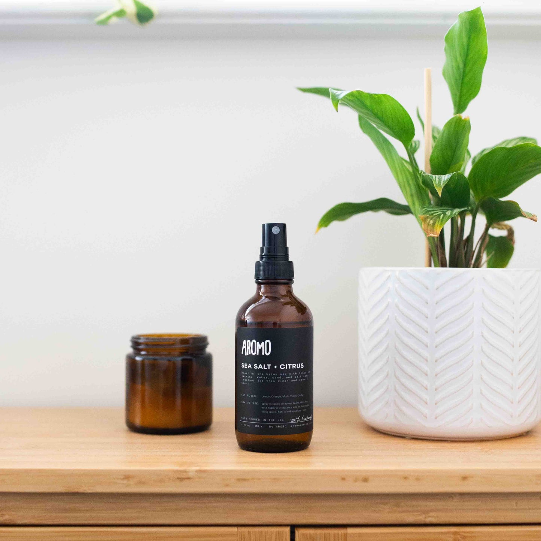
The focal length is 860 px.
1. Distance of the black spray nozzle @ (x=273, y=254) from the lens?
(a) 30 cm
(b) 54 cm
b
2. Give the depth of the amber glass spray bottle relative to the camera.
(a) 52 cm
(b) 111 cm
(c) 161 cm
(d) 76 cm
a
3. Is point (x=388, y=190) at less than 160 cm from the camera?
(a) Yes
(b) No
a
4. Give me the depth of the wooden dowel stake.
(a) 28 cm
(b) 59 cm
b
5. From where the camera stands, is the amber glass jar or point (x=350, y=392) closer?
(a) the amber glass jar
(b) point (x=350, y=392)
a
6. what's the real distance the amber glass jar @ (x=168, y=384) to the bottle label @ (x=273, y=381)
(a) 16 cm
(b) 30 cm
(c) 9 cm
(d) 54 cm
c
